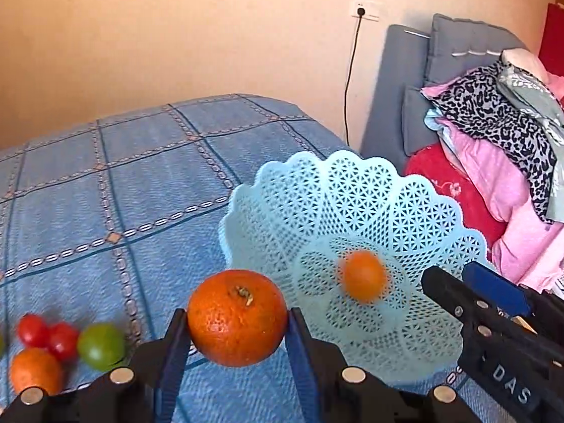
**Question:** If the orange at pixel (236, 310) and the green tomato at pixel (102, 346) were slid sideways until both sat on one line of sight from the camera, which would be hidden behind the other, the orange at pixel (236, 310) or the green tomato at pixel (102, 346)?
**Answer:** the green tomato

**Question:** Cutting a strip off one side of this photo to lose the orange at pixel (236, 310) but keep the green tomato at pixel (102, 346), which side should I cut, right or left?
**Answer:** right

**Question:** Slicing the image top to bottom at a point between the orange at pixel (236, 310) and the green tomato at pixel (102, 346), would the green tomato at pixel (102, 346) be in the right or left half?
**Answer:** left

